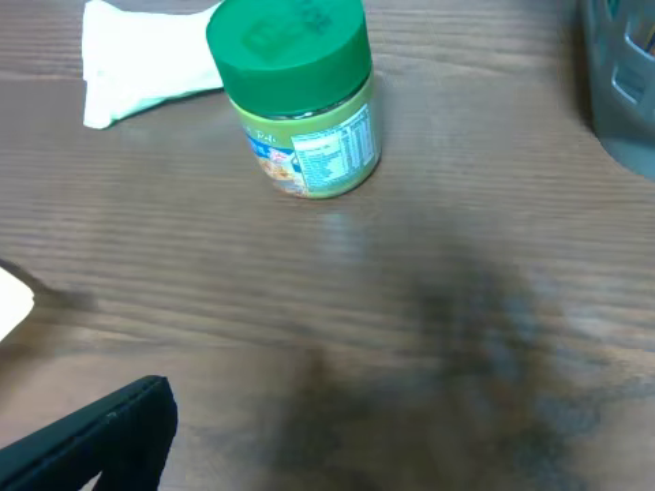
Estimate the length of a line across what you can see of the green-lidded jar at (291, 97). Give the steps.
True size ≈ 6.1 cm
Edges: (234, 102), (373, 90)
Apparent size = √((373 − 234)² + (102 − 90)²) = 140 px
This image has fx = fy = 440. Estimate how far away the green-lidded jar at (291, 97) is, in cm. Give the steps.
Depth = focal length × true size ÷ apparent size = 440 × 6.1 ÷ 140 = 19.2 cm
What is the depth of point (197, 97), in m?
0.285
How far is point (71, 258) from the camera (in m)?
0.227
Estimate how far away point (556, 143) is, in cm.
24.6
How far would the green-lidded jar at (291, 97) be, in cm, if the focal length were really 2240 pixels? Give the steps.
Depth = focal length × true size ÷ apparent size = 2240 × 6.1 ÷ 140 = 97.6 cm
